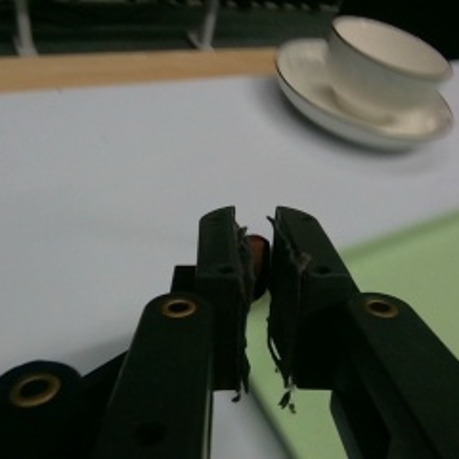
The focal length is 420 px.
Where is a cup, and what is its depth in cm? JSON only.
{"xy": [389, 71], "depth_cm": 34.2}
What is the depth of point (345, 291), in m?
0.08
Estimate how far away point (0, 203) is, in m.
0.26
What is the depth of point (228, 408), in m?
0.20
